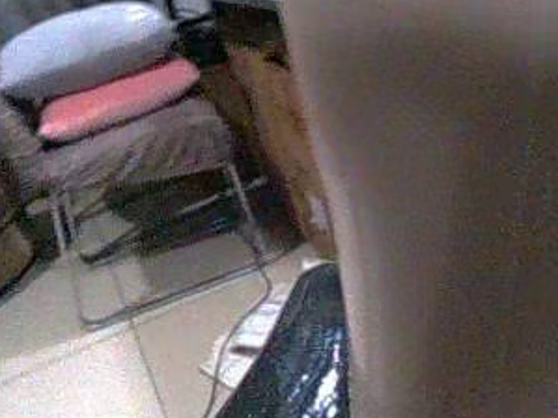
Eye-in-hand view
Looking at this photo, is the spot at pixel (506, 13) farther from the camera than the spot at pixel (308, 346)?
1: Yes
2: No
2
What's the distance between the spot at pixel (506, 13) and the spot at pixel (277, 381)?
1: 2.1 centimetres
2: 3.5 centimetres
2
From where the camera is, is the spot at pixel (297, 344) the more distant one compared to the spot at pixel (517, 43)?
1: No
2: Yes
2
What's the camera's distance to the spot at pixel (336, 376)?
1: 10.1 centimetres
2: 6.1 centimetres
2
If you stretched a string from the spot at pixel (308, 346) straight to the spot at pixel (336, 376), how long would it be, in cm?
0.4 centimetres.
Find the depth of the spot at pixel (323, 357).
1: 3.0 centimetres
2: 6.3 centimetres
2
